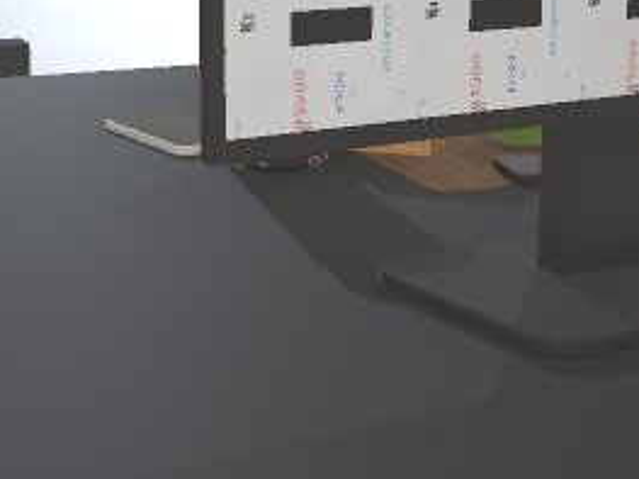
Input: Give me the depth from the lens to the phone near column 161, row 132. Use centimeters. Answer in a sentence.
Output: The range from the camera to the phone near column 161, row 132 is 127.5 centimeters.
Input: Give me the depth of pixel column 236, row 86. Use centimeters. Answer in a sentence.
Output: The range from the camera to pixel column 236, row 86 is 72.1 centimeters.
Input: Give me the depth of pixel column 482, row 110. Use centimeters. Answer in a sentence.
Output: The range from the camera to pixel column 482, row 110 is 79.9 centimeters.
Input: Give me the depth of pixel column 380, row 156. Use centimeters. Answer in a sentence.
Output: The range from the camera to pixel column 380, row 156 is 121.8 centimeters.
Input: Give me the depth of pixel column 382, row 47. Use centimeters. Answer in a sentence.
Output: The range from the camera to pixel column 382, row 47 is 75.9 centimeters.
